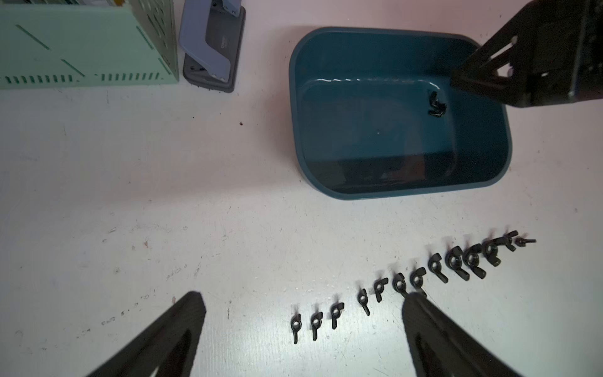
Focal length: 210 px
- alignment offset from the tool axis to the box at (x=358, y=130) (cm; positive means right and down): [+7.3, -2.5]
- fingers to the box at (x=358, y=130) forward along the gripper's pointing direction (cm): 21.0
